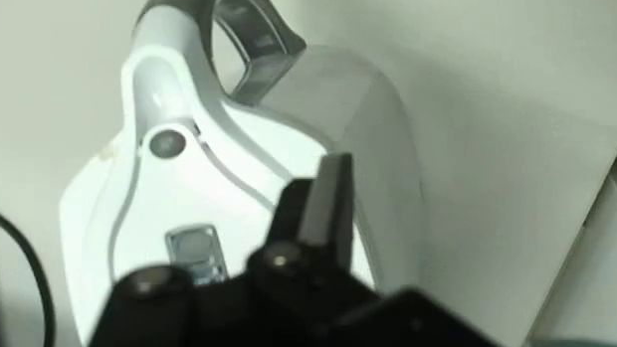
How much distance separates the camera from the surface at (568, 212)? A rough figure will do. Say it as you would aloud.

fifty-seven centimetres

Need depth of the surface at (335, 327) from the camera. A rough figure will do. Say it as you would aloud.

ten centimetres

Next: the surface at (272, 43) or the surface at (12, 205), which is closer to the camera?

the surface at (272, 43)

